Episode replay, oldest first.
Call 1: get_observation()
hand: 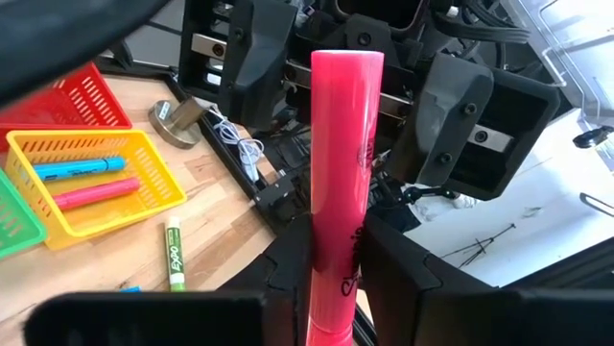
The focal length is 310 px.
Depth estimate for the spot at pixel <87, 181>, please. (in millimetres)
Depth: 365 millimeters.

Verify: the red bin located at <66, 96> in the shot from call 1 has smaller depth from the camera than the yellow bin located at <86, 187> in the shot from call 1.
no

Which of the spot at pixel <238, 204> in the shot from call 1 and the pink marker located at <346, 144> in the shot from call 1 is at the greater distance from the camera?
The spot at pixel <238, 204> in the shot from call 1 is further away.

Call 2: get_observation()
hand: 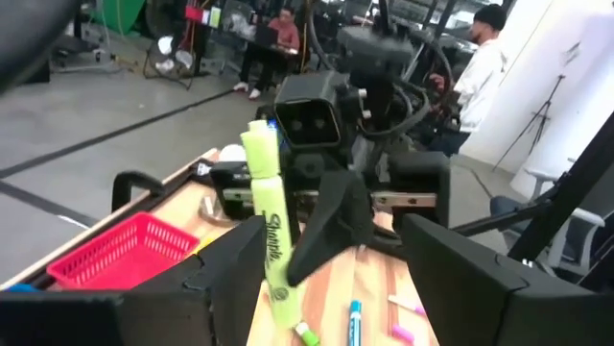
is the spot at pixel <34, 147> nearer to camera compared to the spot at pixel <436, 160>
no

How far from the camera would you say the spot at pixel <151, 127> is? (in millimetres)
I'd estimate 2857 millimeters.

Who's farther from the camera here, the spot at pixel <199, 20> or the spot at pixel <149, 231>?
The spot at pixel <199, 20> is further away.

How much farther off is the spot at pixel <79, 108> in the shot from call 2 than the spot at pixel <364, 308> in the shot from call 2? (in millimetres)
by 2225 millimeters

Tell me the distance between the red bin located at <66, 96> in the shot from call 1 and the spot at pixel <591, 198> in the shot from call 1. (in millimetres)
Roughly 4733 millimeters.

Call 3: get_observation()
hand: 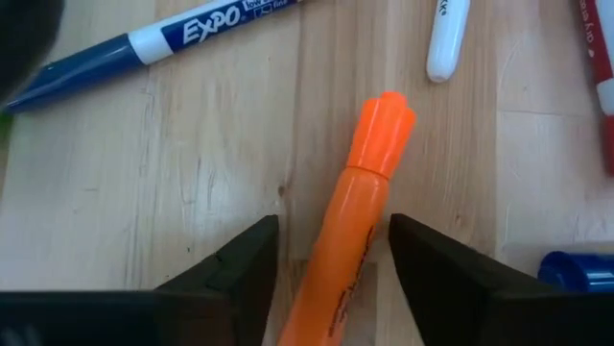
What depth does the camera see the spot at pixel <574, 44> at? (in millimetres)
Depth: 121 millimeters.

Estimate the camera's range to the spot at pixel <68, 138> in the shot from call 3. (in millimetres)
Depth: 108 millimeters.

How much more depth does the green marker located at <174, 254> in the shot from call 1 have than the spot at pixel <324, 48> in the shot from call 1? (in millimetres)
233 millimeters more distance.

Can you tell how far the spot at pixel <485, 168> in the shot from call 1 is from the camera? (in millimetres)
Roughly 163 millimeters from the viewpoint.

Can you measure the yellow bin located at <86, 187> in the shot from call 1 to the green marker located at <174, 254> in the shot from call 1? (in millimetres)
~126 millimeters

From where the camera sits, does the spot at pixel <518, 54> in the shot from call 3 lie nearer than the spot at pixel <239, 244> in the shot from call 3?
no

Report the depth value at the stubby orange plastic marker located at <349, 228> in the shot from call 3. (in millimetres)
I'd estimate 93 millimeters.

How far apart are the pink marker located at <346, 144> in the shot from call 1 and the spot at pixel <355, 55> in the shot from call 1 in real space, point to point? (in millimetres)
Somewhere around 22 millimeters.

